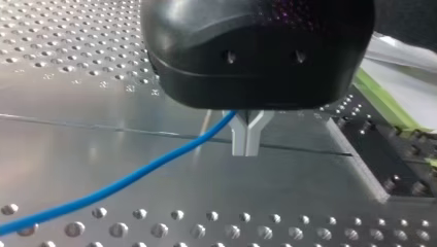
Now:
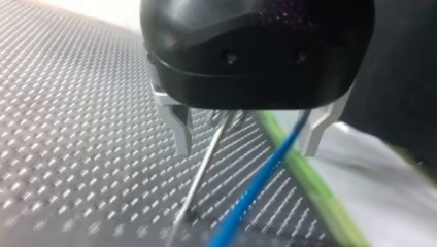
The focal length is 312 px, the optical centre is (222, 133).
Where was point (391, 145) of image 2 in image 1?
out of view
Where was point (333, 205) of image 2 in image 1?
[379, 96]
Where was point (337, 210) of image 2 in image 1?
[384, 100]
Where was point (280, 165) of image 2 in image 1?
hidden
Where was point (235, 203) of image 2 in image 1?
hidden
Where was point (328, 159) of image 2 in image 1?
[373, 60]
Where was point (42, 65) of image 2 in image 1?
out of view
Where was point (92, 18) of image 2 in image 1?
out of view
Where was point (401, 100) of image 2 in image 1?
out of view
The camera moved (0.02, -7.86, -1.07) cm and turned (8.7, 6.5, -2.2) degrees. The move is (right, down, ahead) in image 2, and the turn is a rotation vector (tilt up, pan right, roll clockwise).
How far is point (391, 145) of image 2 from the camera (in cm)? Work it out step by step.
Same point in image 1: out of view, so can't triangulate
Depth ≈ 83.9 cm
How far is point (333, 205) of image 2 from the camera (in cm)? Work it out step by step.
Same point in image 1: (379, 96)
Lens distortion: small
Without the rotation = (379, 96) rotated by (-8.7, -6.5, 2.2) degrees = (337, 149)
Disparity in y = 149 - 205 = -56 px
Pixels from centre = 149 - 133 = 16 px
Depth = (focal length * move down - pixels from centre * move ahead) / disparity = (312 * (-7.86) - 16 * (-1.07)) / (-56) = (-2452.32 - (-17.12)) / (-56) = -2435.2 / (-56) = 43.5 cm
